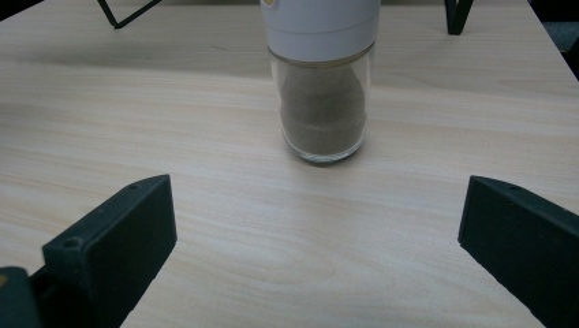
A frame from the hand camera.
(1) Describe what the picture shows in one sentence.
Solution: A clear glass shaker with a white top and greyish powder inside stands on a pale wood-grain surface, with two dark gripper fingers reaching in from the sides.
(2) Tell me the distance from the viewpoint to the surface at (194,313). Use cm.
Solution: 14.6 cm, roughly.
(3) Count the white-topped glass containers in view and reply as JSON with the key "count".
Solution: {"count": 1}
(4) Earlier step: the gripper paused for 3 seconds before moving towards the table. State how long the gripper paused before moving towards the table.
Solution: 3 seconds
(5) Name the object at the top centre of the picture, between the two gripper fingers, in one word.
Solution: Shaker
